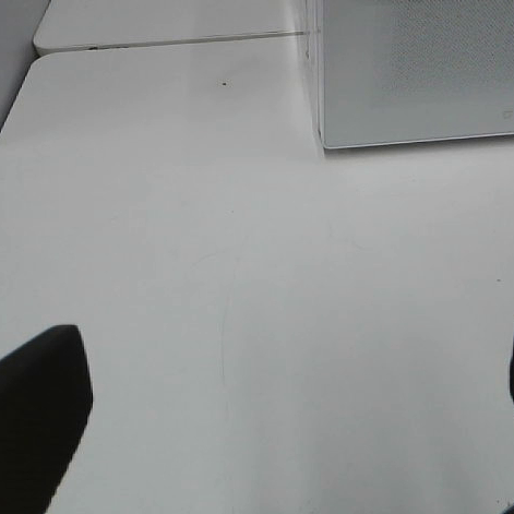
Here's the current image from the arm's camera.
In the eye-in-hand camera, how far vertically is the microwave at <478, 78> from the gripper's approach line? 35 mm up
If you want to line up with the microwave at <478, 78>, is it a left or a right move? Right
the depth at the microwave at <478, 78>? 477 mm
